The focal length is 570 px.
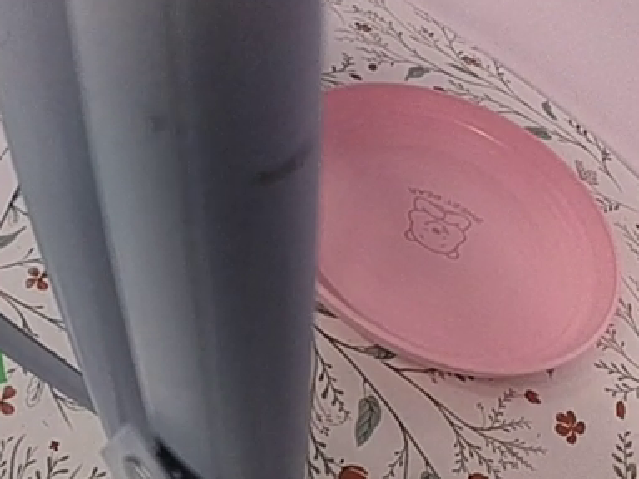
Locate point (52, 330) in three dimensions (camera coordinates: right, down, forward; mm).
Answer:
(-112, 37, 218)

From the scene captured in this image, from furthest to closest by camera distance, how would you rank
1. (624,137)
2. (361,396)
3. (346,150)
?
1. (624,137)
2. (346,150)
3. (361,396)

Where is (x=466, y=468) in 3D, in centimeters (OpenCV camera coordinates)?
(6.3, 9.2, 21.5)

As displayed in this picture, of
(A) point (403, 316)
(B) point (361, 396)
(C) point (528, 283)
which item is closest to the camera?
(B) point (361, 396)

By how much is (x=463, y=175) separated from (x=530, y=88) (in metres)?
0.172

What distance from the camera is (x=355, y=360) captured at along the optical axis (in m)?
0.240

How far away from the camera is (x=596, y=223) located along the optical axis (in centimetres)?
30.0

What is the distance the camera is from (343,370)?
235 mm

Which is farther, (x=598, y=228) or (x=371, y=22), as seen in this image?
(x=371, y=22)

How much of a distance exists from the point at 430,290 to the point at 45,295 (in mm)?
178

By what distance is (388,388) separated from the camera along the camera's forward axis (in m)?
0.233

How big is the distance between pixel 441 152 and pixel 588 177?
0.123 m

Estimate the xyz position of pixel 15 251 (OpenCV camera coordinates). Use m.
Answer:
(-0.142, 0.004, 0.240)

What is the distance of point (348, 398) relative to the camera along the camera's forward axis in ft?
0.742

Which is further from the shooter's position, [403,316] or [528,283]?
[528,283]

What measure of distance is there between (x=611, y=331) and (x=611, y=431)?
62 mm

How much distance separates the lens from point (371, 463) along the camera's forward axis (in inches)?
8.23

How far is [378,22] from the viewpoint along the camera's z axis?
467 mm

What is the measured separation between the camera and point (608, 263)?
280 millimetres

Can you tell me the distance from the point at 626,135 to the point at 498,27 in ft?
0.489

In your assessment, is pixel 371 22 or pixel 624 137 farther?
pixel 371 22

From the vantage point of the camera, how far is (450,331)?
25.3cm

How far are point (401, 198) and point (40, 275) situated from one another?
189 mm
